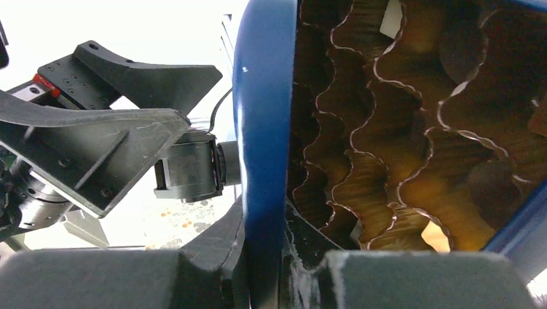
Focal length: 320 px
Q: Give me the depth of the spot at (19, 267). (in mm) Leave out the unit.
A: 33
Q: How far back from the lens is the spot at (344, 137), in mm? Leave out the unit.
A: 219
Q: distance from camera to the spot at (301, 97), in mm? Leave out the unit.
A: 249
Q: The spot at (524, 72) is how far from the camera, in mm? Leave out the unit.
A: 133
